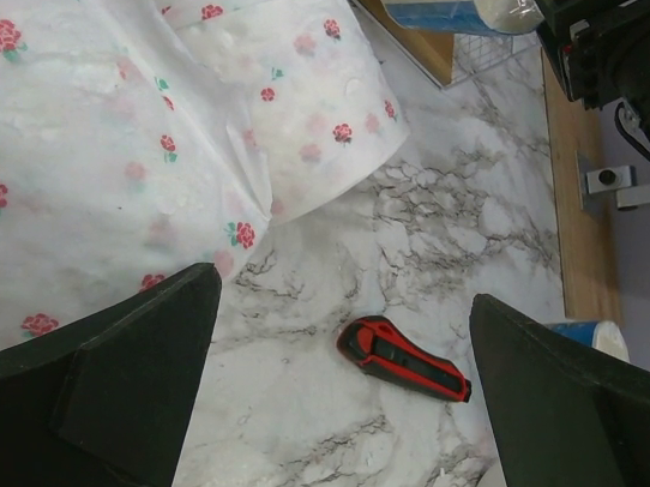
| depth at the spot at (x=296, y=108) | 21.2 cm |
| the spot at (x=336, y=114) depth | 21.7 cm |
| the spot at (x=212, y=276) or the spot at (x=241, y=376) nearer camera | the spot at (x=212, y=276) |
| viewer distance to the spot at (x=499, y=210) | 53.6 cm |
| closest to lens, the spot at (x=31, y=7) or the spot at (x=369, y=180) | the spot at (x=31, y=7) |
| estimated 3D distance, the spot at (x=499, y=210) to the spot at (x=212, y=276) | 45.0 cm |
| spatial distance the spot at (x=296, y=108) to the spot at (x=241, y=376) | 15.4 cm |
